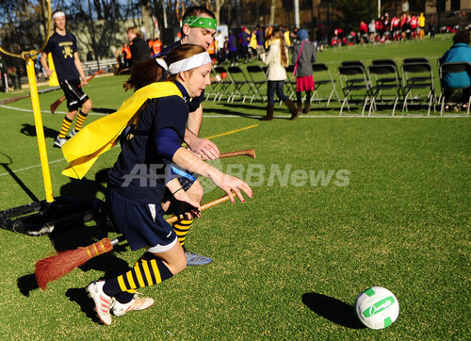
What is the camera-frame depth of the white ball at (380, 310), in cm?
306.2
